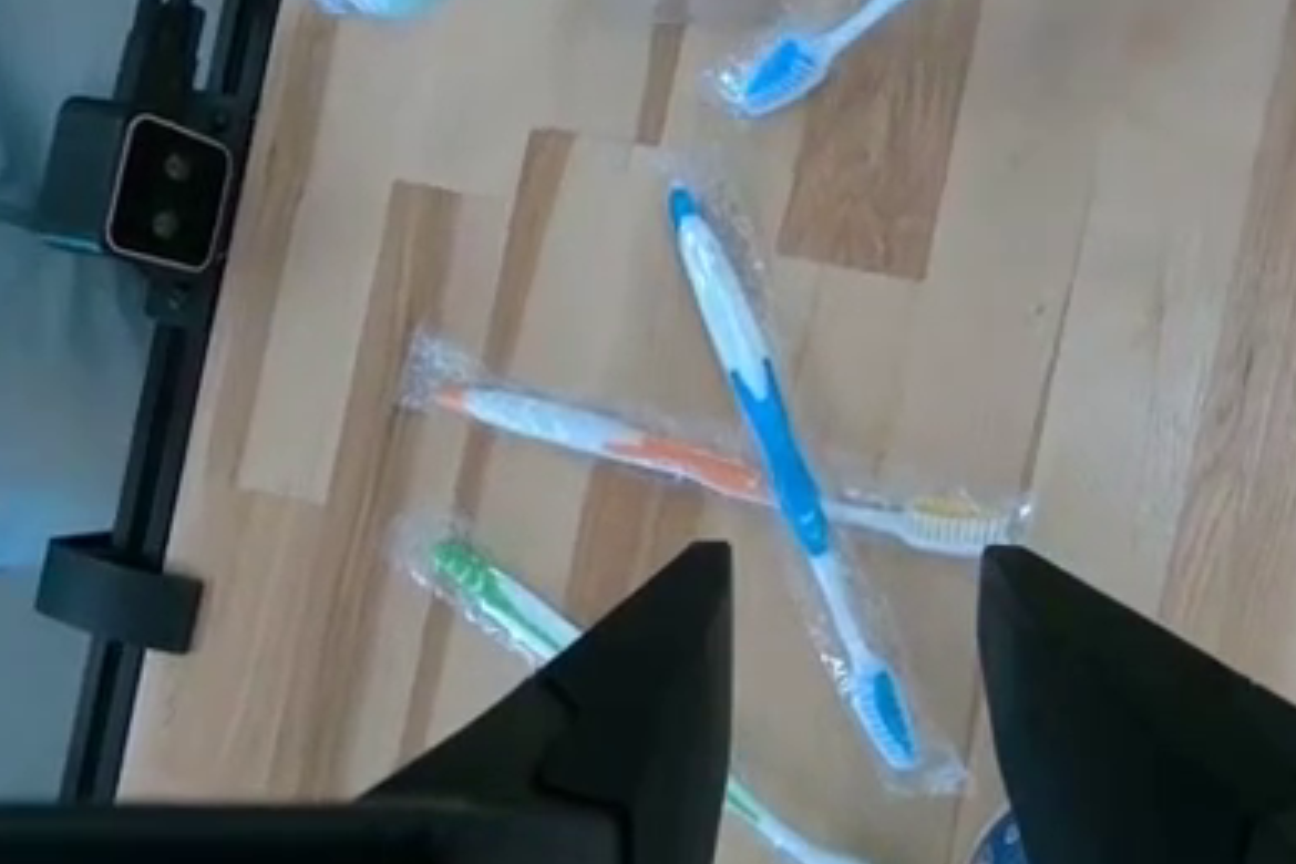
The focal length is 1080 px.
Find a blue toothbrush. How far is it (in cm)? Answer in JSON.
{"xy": [712, 280], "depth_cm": 33.0}
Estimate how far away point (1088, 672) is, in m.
0.08
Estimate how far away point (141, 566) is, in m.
0.37
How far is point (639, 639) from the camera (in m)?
0.08
